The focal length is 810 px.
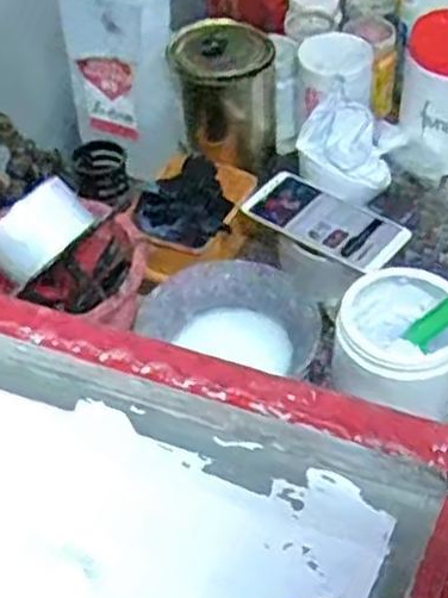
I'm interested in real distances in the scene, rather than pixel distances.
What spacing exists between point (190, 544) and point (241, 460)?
58mm

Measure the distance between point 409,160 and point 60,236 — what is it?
0.419m

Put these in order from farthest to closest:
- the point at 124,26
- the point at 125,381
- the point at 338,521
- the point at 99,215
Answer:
the point at 124,26 > the point at 99,215 > the point at 125,381 > the point at 338,521

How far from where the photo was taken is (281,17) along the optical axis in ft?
3.309

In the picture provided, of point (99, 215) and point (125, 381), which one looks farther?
point (99, 215)

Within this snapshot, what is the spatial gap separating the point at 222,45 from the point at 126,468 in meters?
0.542

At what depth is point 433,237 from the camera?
869 mm

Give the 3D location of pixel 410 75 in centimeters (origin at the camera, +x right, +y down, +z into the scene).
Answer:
(19.7, -23.1, 87.1)

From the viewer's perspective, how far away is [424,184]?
2.970 ft

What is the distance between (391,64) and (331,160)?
16.7 cm

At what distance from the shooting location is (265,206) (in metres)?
0.816

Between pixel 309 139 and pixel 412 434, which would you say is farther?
pixel 309 139

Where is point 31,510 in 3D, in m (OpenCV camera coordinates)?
(-0.106, 0.118, 0.448)

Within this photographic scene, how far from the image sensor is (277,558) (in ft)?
1.368

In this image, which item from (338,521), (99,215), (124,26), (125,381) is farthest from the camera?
(124,26)

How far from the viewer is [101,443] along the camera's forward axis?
18.81 inches

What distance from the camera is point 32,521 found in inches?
17.46

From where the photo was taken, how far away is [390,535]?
410 millimetres

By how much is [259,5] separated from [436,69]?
0.271 meters

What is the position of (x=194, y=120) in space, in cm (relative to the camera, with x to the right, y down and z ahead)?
(-2.8, -17.9, 86.9)

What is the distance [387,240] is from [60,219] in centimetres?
30.7

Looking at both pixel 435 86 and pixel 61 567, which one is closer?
pixel 61 567

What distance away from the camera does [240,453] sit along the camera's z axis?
464 millimetres
